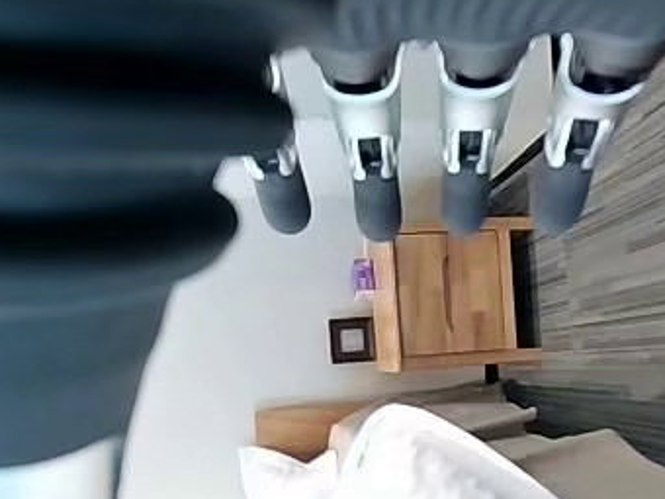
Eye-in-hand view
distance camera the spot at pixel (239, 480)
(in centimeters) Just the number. 159.1
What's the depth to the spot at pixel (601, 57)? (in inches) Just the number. 4.3
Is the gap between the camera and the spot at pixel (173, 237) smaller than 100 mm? Yes.
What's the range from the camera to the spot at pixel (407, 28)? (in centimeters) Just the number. 8.3
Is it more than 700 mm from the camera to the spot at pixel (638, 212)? Yes.
